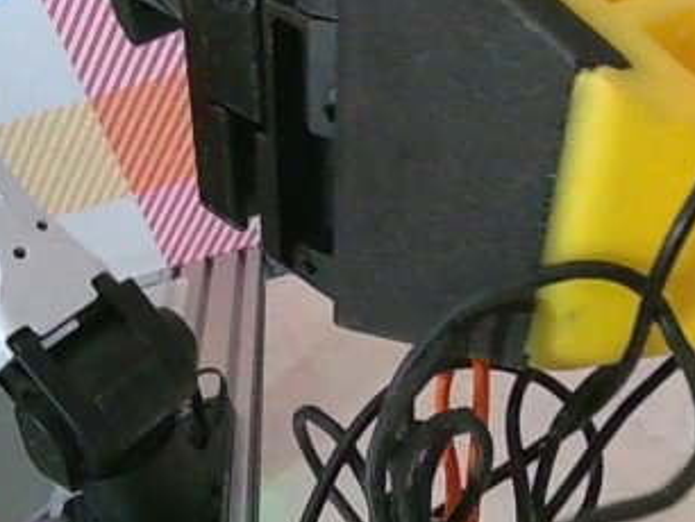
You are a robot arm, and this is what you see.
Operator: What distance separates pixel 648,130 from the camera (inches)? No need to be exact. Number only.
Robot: 3
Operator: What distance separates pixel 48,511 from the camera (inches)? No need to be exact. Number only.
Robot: 22
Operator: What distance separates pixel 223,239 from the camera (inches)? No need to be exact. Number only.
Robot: 31
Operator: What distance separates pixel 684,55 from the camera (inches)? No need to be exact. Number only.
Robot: 3
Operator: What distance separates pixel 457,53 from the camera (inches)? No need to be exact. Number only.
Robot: 3
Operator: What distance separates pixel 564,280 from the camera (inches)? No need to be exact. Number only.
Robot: 3
